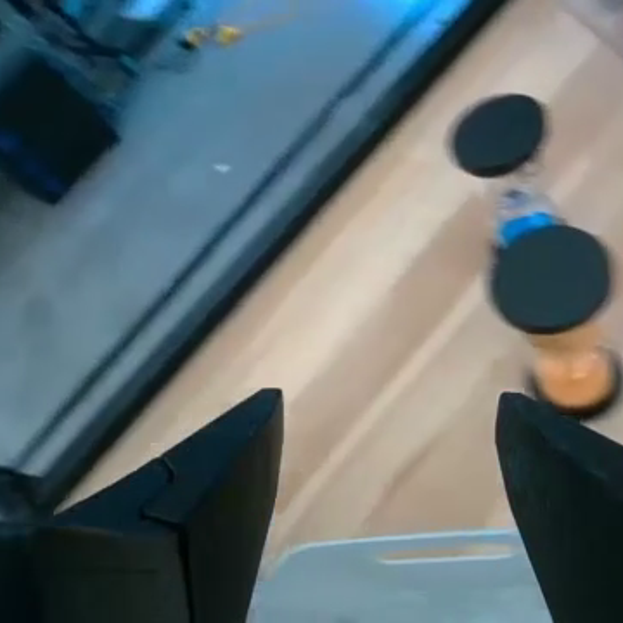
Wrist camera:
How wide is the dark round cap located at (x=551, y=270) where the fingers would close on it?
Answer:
1.7 in wide.
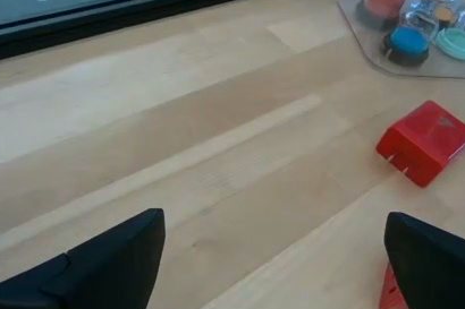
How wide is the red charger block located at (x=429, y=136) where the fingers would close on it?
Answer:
1.7 in wide.
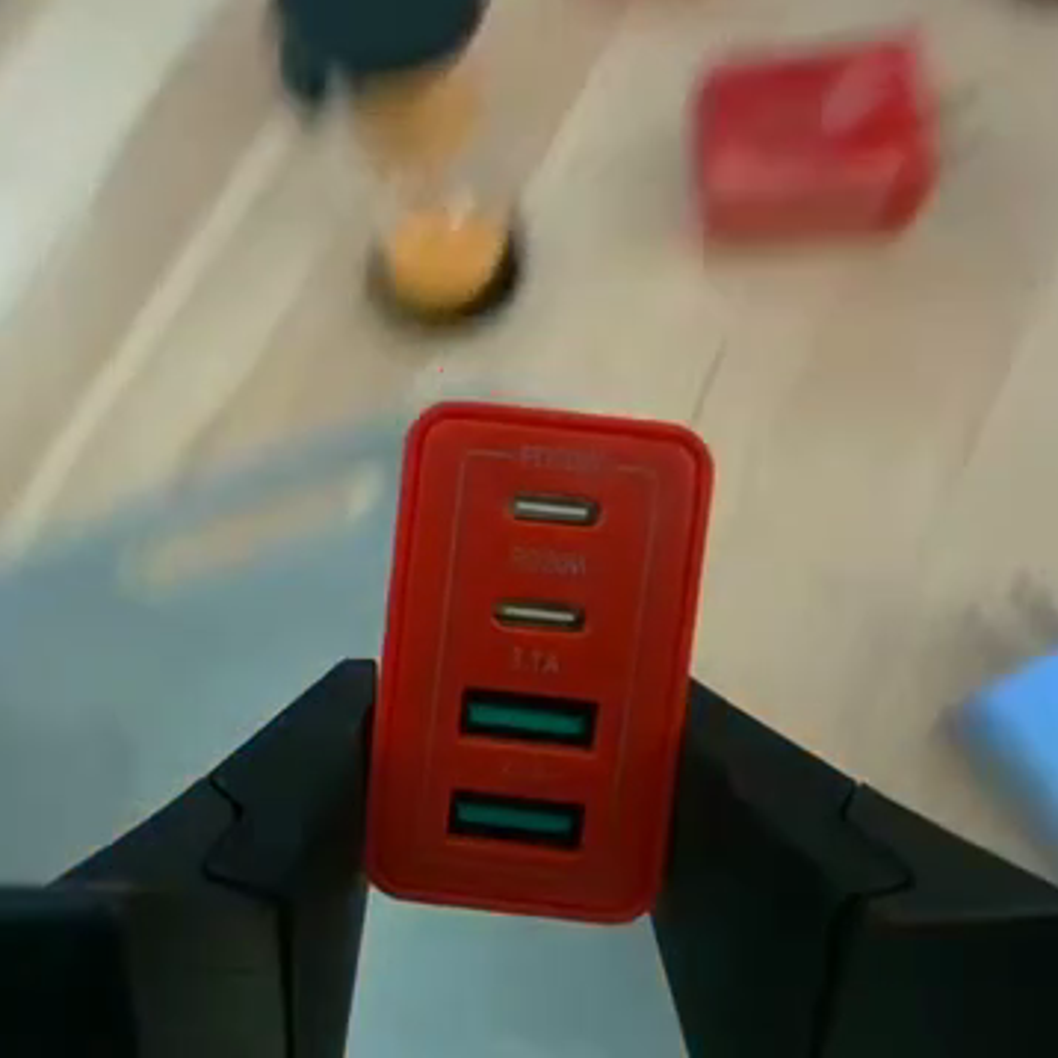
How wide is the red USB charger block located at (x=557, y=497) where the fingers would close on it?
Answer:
1.1 in wide.
